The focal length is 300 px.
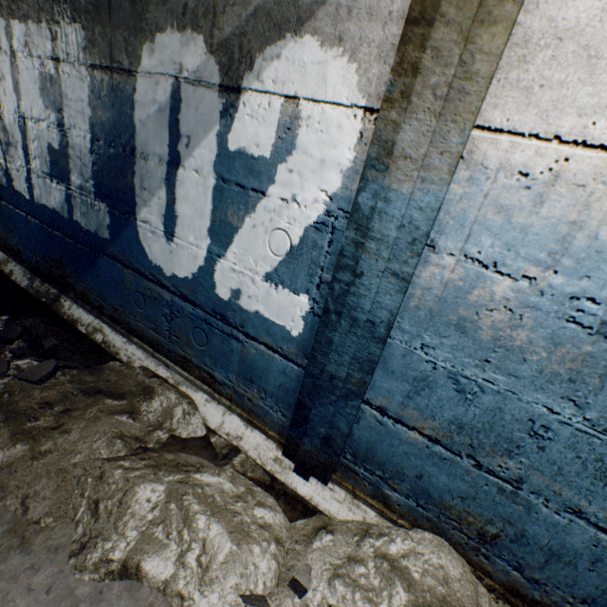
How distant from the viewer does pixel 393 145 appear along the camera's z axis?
90 cm

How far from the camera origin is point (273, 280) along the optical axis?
4.23 ft

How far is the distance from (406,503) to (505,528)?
1.11 ft

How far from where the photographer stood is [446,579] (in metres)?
1.11

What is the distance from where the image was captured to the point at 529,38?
72cm

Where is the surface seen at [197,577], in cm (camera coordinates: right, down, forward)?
(-37, 95, 105)

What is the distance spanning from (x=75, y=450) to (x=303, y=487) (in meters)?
1.03

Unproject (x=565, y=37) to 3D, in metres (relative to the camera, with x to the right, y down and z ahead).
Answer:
(0.60, -0.61, 0.70)

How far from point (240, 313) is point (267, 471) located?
0.79m

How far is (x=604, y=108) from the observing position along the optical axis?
695 millimetres

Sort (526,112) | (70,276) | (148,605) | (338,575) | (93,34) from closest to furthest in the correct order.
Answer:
(526,112), (148,605), (338,575), (93,34), (70,276)

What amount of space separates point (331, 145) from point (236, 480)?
4.84 feet

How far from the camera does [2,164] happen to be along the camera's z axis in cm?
224

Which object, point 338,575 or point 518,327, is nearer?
point 518,327

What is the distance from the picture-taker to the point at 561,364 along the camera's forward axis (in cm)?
86

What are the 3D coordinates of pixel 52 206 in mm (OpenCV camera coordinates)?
(-1685, -653, 2039)

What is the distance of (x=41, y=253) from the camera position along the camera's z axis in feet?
7.57

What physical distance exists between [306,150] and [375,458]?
1238mm

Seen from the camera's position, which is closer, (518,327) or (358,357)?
(518,327)

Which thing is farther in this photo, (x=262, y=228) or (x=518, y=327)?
(x=262, y=228)

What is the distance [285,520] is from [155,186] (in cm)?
167

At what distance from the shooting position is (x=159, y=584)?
105cm

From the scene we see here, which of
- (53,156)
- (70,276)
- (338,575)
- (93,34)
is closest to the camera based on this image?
(338,575)
